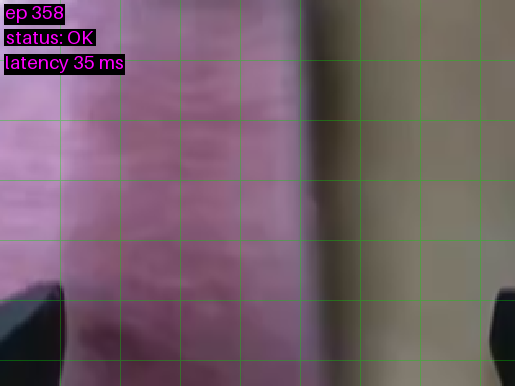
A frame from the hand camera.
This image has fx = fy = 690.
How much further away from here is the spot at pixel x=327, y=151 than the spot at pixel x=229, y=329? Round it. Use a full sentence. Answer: The depth of the spot at pixel x=327, y=151 minus the depth of the spot at pixel x=229, y=329 comes out to 2cm.
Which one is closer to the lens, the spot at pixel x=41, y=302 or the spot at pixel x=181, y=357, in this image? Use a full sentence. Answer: Comparing how far the spot at pixel x=41, y=302 and the spot at pixel x=181, y=357 are from the camera, the nearer is the spot at pixel x=41, y=302.
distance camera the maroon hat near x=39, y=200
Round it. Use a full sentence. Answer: The distance from the camera to the maroon hat near x=39, y=200 is 13cm.
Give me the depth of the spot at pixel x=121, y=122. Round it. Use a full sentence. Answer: The spot at pixel x=121, y=122 sits 13cm from the camera.
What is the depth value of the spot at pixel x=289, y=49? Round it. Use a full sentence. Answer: The camera is separated from the spot at pixel x=289, y=49 by 13cm.
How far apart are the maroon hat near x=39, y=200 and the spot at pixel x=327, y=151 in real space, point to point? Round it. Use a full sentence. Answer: The distance from the maroon hat near x=39, y=200 to the spot at pixel x=327, y=151 is 6cm.
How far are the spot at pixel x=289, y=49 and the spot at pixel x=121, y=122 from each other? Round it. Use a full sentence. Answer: The direct distance between the spot at pixel x=289, y=49 and the spot at pixel x=121, y=122 works out to 3cm.
